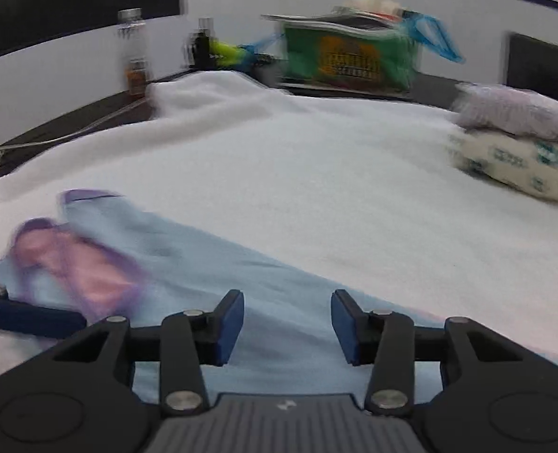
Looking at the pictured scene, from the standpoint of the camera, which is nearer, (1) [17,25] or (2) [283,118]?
(2) [283,118]

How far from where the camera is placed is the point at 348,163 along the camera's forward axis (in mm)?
369

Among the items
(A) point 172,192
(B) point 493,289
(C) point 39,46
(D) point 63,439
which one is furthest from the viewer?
(C) point 39,46

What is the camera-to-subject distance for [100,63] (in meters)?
1.80

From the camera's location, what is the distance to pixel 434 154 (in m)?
0.38

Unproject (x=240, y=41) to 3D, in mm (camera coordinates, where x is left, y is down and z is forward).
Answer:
(328, -1536, 2640)

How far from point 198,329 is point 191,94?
465mm

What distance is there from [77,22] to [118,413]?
2242 millimetres

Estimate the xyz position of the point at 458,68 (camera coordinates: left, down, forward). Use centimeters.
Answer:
(-123.5, -108.2, 202.4)

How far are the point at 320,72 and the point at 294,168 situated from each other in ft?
1.30

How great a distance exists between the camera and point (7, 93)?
4.429ft

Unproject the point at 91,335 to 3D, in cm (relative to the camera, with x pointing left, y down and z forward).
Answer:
(4.8, 2.8, 7.8)

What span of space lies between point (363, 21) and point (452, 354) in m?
0.67

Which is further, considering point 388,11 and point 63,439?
point 388,11

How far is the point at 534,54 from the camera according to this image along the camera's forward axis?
1089mm

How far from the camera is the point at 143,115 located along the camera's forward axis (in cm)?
57.6

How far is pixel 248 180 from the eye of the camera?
1.131 ft

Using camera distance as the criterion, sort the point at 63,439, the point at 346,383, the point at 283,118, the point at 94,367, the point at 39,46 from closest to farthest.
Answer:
the point at 63,439 < the point at 94,367 < the point at 346,383 < the point at 283,118 < the point at 39,46

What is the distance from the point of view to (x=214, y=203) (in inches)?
12.28

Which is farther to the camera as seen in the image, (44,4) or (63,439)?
(44,4)

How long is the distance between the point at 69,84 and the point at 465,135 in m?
2.08

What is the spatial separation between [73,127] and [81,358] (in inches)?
25.13

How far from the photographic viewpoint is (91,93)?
1822 mm
